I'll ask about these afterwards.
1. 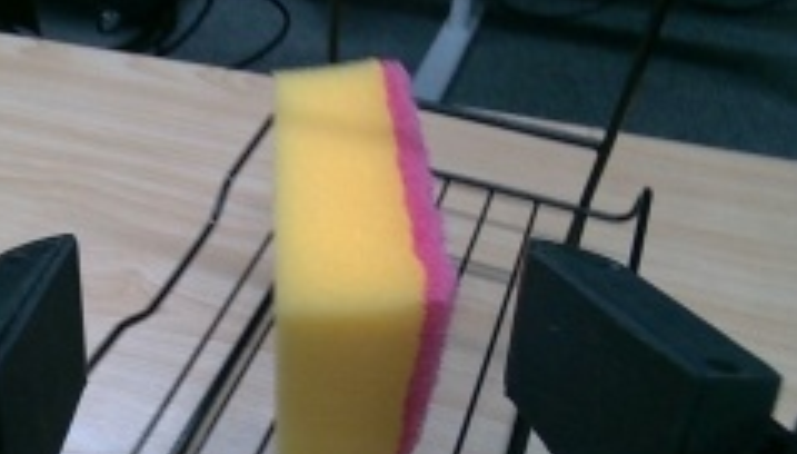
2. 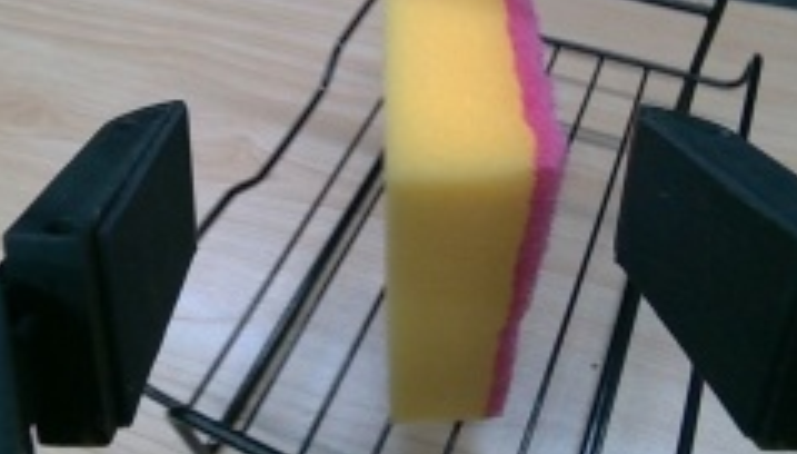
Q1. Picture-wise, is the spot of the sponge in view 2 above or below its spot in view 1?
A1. Above

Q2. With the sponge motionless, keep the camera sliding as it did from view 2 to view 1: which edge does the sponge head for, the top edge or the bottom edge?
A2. The bottom edge

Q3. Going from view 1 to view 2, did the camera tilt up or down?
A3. Down

